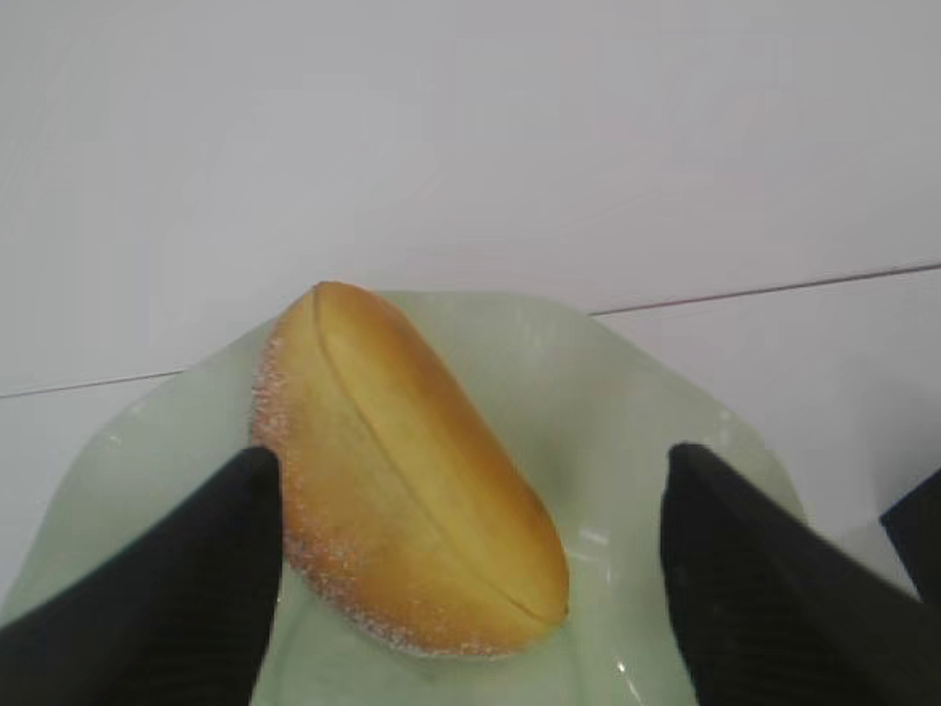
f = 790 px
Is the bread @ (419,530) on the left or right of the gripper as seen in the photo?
left
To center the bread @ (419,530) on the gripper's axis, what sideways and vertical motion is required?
13 mm to the left, then 56 mm down
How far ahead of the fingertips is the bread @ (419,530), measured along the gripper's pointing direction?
about 66 mm
